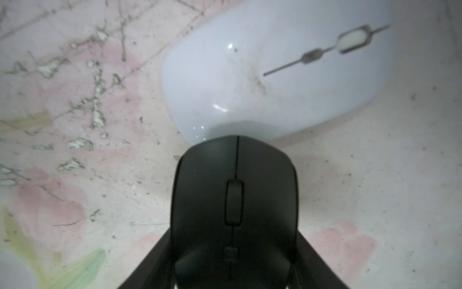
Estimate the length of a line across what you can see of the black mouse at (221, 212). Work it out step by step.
True span ≈ 5.3 cm
Edges: (171, 212), (297, 212)
Span in the image = 297 - 171 = 126 px
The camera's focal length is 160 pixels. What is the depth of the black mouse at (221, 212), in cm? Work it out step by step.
Depth = focal length · true span / span in the image = 160 · 5.3 / 126 = 6.7 cm
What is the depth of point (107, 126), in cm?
10.6
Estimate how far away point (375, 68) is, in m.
0.070
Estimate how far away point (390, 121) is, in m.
0.093
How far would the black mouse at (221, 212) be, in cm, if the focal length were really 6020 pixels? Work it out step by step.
Depth = focal length · true span / span in the image = 6020 · 5.3 / 126 = 253.2 cm
